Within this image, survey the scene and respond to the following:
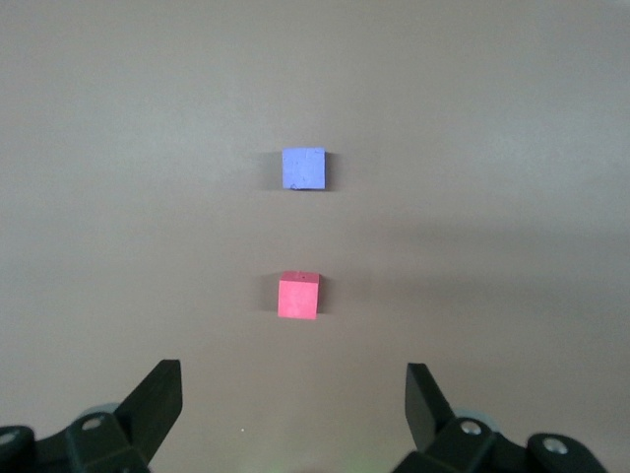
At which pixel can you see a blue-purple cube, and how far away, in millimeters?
(303, 168), 559 millimeters

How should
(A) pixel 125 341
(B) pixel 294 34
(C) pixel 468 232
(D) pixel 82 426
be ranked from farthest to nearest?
(A) pixel 125 341 → (C) pixel 468 232 → (B) pixel 294 34 → (D) pixel 82 426

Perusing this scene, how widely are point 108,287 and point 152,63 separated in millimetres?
378

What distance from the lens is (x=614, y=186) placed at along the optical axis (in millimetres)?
606

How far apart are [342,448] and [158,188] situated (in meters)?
0.56

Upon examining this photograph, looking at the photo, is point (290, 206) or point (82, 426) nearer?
point (82, 426)

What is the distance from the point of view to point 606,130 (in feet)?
1.95

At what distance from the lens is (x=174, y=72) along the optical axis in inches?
23.55

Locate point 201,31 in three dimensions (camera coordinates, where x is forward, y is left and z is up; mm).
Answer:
(588, 181, 325)

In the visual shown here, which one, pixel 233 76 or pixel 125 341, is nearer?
pixel 233 76

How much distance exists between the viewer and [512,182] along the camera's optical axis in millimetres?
610

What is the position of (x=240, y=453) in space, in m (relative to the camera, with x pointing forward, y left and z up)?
(0.701, 0.143, -0.394)

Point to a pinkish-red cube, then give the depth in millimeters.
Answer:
[297,294], 588 millimeters

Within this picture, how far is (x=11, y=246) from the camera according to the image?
2.132 ft

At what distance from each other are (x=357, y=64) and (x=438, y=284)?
0.38 metres

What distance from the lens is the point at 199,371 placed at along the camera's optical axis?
0.68 metres

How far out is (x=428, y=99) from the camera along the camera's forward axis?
1.948 feet

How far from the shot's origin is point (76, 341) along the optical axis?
67.4cm

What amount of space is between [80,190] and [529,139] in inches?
28.94
